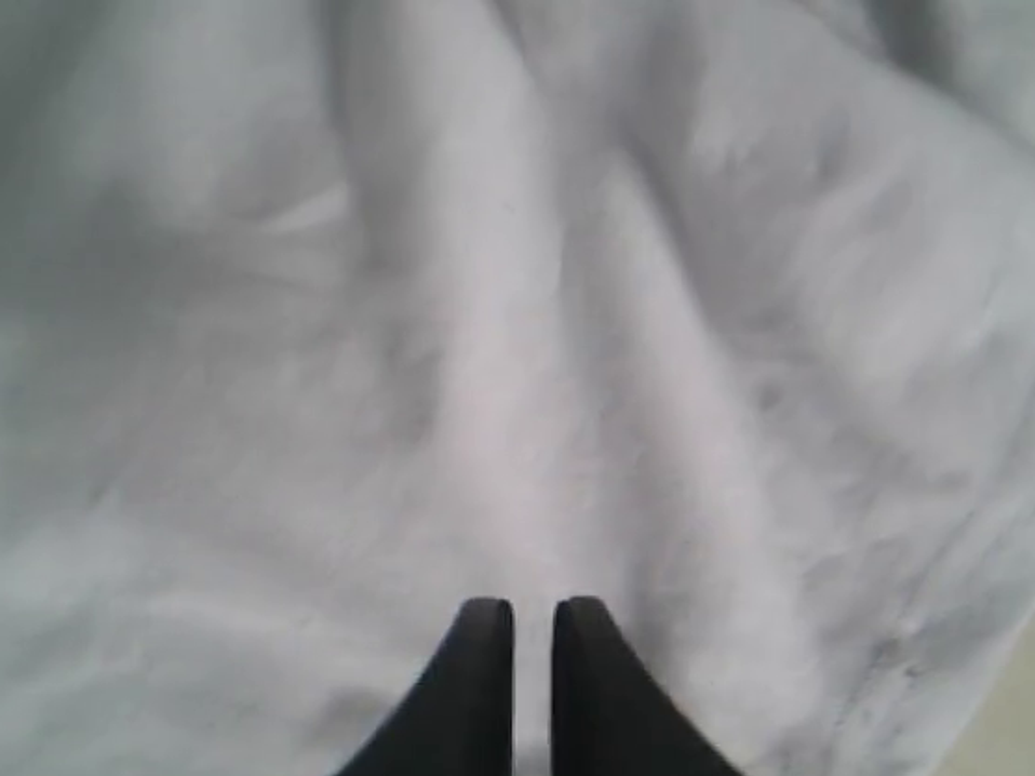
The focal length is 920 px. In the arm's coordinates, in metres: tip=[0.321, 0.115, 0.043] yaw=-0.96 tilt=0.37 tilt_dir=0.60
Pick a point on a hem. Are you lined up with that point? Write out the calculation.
Hem: at (920, 698)
Going straight down, the gripper lands at: (519, 585)
Offset right in the picture ≈ 0.078 m
Offset up in the picture ≈ -0.021 m
Picture right, in the arm's axes = (cos(yaw), sin(yaw)) = (cos(-0.96), sin(-0.96)) = (0.574, -0.819)
Picture up, in the arm's axes = (-sin(yaw), cos(yaw)) = (0.819, 0.574)
Move = offset right × picture right + offset up × picture up = 0.078 × (0.574, -0.819) + (-0.021) × (0.819, 0.574) = (0.028, -0.076) m
Target = tip + move = (0.321, 0.115) + (0.028, -0.076) = (0.349, 0.039) m
Length of the move = √(0.028² + (-0.076)²) = 0.081 m
Lined up (within 0.02 m)? 0.081 ≥ 0.02, so no
